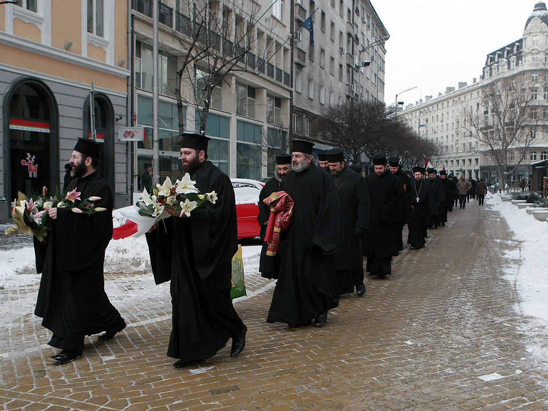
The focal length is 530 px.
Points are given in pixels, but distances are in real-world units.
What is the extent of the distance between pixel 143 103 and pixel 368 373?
63.6 feet

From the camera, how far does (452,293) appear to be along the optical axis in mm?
8055

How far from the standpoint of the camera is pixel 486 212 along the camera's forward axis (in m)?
29.6

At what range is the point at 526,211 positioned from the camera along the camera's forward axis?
21.5 metres

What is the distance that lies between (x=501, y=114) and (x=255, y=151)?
29.4 m

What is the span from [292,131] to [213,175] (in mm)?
28142

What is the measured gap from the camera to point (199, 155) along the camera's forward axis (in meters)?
4.74

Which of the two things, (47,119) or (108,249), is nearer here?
(108,249)

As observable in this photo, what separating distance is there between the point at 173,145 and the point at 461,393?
2051cm

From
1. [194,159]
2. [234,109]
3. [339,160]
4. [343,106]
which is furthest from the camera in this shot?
[343,106]

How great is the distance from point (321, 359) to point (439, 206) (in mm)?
15969

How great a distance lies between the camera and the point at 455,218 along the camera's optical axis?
24797mm

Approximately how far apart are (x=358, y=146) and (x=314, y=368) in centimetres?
3171

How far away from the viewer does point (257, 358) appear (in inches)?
194

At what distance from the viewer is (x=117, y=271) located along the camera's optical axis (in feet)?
30.0

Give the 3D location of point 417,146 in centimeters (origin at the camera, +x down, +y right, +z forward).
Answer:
(-572, 1397, 5194)

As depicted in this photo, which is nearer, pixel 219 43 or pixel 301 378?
pixel 301 378

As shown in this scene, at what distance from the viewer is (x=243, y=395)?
4.04 m

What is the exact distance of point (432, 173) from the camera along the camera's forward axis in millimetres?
18297

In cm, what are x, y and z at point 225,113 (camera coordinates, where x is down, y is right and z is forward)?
(-490, -257, 2823)

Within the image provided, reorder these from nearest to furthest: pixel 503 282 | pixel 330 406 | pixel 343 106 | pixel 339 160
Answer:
pixel 330 406 → pixel 339 160 → pixel 503 282 → pixel 343 106

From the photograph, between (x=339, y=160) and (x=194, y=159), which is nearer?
(x=194, y=159)

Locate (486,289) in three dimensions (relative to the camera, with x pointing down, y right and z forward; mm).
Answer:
(1317, 3336, 8367)
